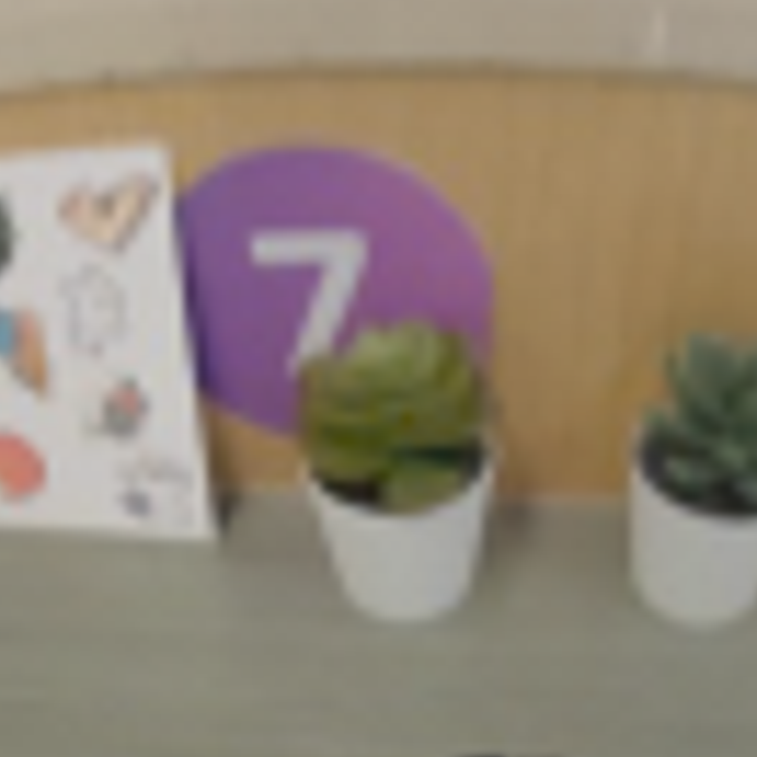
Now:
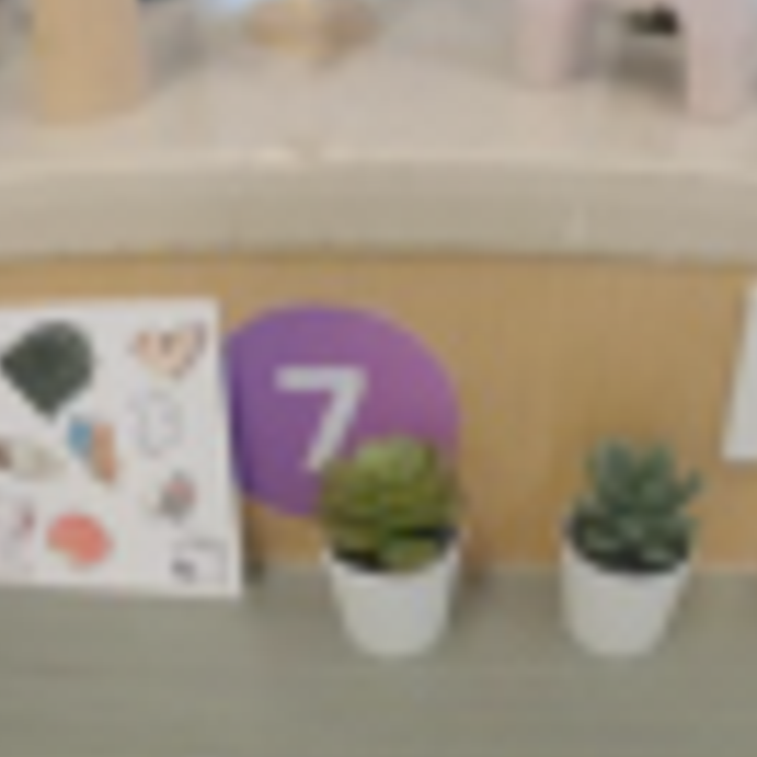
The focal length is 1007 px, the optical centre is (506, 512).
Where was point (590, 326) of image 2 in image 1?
[675, 178]
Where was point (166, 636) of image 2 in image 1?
[114, 590]
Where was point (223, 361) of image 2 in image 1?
[176, 225]
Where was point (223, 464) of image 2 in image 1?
[180, 363]
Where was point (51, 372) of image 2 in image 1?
out of view
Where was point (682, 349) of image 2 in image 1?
out of view
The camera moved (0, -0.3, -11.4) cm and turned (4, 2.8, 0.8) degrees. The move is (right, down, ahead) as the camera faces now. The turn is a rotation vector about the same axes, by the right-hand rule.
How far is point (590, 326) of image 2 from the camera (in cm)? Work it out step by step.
In image 1: (675, 178)
Lens distortion: too large to triangulate
Depth by eye: about 40.8 cm
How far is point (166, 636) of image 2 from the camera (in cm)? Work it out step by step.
In image 1: (114, 590)
Lens distortion: too large to triangulate
Depth by eye: about 44.9 cm
